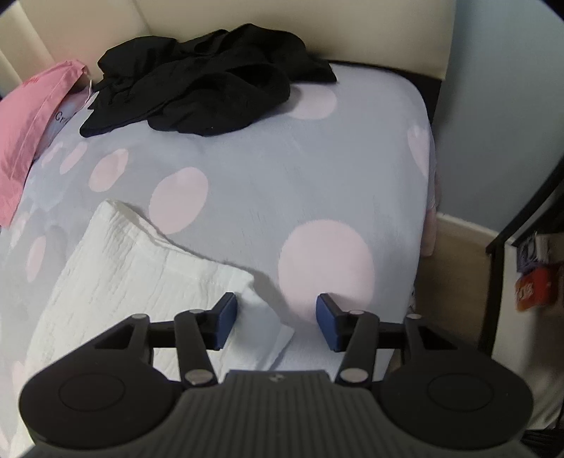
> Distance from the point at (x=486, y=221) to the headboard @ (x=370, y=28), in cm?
Around 54.9 cm.
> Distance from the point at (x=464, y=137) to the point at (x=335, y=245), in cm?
Around 40.1 cm.
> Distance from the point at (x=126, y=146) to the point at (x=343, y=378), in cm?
Around 36.0 cm.
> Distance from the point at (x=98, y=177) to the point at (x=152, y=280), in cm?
Around 20.2 cm.
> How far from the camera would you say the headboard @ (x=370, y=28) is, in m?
Around 0.221 m.
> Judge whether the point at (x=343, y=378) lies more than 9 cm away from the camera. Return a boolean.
False
